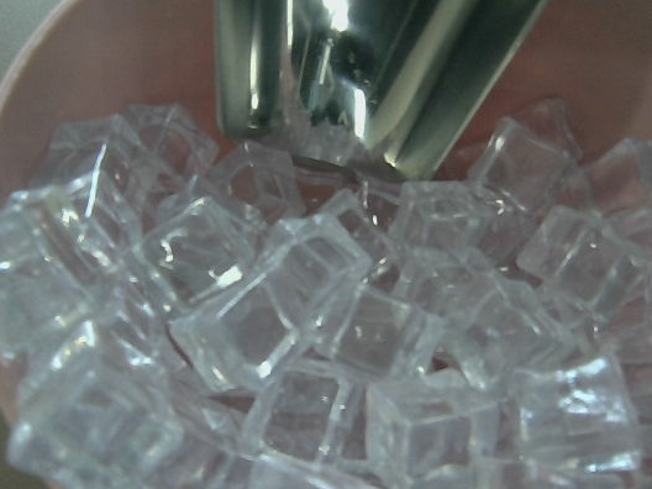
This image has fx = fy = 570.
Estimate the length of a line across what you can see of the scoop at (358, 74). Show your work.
Physical size ≈ 8.1 cm
Edge pixels: (217, 74), (500, 74)
Size in pixels = 500 − 217 = 283 px
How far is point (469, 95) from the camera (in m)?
0.158
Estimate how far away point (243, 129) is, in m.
0.167
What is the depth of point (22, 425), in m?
0.099
